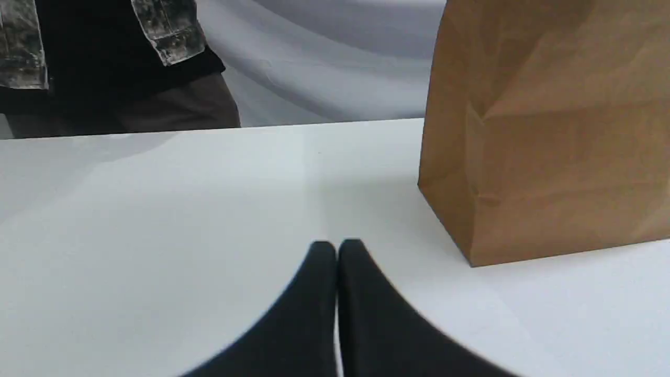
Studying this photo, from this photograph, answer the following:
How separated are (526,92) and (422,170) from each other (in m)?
0.191

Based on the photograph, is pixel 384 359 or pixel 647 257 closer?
pixel 384 359

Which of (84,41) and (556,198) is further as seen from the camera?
(84,41)

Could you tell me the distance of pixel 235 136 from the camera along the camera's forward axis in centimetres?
66.5

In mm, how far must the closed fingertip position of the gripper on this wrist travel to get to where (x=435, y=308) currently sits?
273

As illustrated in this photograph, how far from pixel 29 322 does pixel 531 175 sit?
406 millimetres

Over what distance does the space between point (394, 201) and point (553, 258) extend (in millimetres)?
160

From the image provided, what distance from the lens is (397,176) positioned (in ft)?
1.814

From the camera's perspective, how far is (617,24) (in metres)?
0.309

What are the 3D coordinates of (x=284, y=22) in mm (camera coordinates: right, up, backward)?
(-114, 352, -1203)

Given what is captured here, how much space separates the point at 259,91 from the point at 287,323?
1.267 metres

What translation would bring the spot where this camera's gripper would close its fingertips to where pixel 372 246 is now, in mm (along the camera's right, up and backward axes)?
(39, -50, -315)

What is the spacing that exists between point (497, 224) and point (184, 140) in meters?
0.442

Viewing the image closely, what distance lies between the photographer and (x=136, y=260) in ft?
1.414

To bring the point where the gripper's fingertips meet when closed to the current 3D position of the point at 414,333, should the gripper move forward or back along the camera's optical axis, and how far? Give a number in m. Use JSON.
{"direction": "back", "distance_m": 0.048}

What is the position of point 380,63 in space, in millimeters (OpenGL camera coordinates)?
(137, 262, -1261)

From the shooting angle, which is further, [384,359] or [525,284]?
[525,284]

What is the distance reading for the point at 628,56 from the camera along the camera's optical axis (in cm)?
32.3

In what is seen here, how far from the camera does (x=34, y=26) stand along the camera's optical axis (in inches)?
24.42

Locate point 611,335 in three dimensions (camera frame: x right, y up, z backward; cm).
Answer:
(20.1, -12.5, -34.0)

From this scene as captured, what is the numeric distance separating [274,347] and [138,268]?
0.392 metres

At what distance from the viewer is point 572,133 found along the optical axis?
1.157 ft

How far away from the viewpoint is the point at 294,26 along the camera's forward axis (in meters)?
1.207

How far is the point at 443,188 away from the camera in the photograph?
45.1 cm

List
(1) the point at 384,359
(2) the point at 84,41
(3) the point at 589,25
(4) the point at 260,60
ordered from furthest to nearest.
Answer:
(4) the point at 260,60
(2) the point at 84,41
(3) the point at 589,25
(1) the point at 384,359

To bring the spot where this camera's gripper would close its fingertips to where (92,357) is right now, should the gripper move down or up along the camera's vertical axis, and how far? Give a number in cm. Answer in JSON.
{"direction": "down", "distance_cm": 10.9}

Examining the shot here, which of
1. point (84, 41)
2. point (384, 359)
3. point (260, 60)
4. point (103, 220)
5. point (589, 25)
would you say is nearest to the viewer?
point (384, 359)
